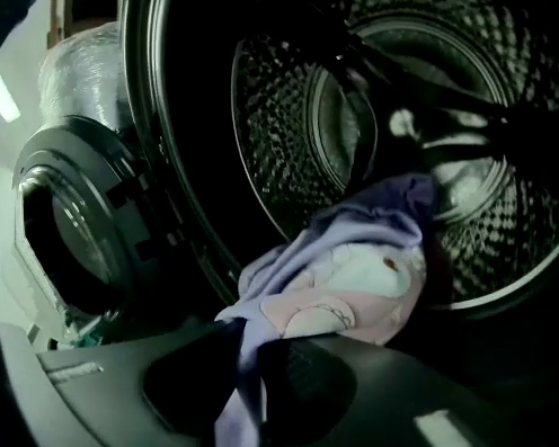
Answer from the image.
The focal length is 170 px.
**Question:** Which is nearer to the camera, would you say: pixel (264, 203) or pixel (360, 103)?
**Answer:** pixel (264, 203)

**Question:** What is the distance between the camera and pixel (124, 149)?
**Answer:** 15.8 centimetres

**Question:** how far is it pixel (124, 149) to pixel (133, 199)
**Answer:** 7.1 centimetres

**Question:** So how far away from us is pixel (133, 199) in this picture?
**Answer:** 16.3 centimetres

